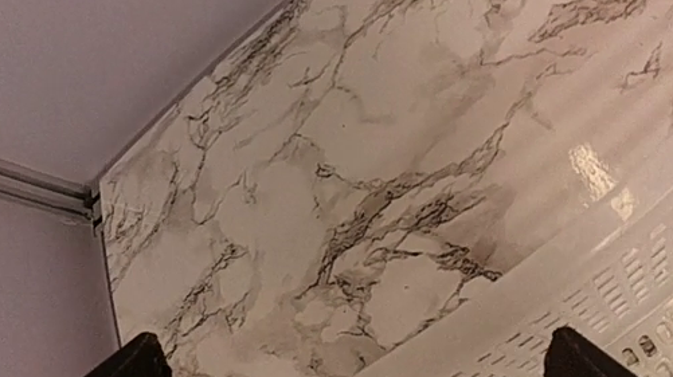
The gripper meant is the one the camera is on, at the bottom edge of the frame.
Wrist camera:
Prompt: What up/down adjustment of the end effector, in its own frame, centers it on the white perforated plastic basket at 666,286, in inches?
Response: down by 1.7

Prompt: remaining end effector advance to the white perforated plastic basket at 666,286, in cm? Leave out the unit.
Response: 5.4

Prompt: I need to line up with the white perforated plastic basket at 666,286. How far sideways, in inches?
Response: right by 5.5

